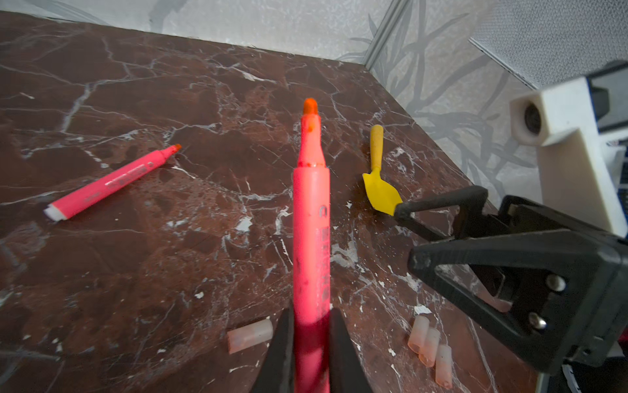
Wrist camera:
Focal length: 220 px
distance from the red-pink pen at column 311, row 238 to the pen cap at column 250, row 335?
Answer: 5.8 inches
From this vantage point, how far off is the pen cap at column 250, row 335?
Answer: 7.3 inches
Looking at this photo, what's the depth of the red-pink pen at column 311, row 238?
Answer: 3.3 inches
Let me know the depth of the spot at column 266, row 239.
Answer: 9.8 inches
